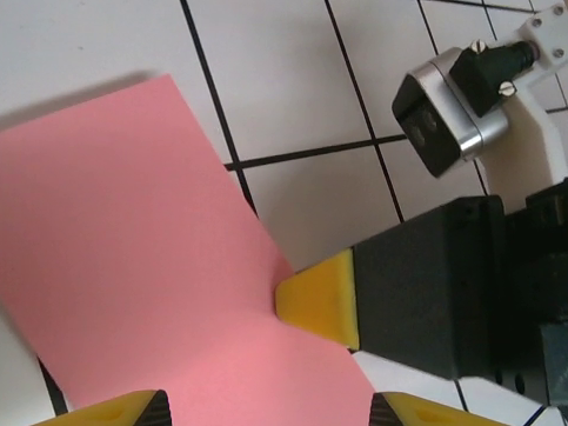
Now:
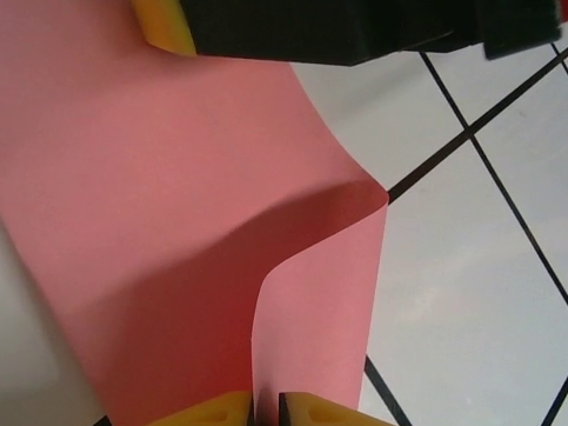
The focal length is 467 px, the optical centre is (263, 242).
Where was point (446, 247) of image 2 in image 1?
[397, 381]
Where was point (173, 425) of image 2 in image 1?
on the gripper
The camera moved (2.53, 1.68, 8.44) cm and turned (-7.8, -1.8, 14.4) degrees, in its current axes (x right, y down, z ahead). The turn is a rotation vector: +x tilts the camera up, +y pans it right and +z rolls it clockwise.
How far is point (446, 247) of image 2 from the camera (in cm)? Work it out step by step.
Same point in image 1: (397, 381)
Lens distortion: small
Without the rotation = (397, 381) rotated by (7.8, 1.8, -14.4) degrees = (431, 277)
Shift in y = 277 - 247 = 30 px
Pixels from centre = 277 - 242 = 35 px
Depth = (focal length × move down - pixels from centre × move ahead) / shift = (467 × 1.68 - 35 × 8.44) / 30 = (784.56 - 295.4) / 30 = 489.16 / 30 = 16.3 cm
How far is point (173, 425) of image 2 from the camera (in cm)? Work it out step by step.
Same point in image 1: it moves with the camera, so can't triangulate
Depth ≈ 7.5 cm
